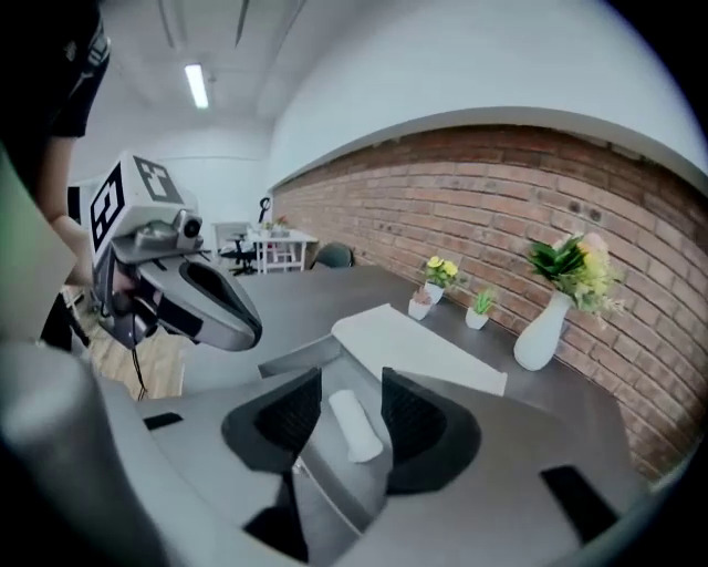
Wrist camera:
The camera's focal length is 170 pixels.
> Locate the roll and estimate the distance from the camera (centimeters). Answer "not visible" if you can't see it.
x=355, y=426, 16.2 cm
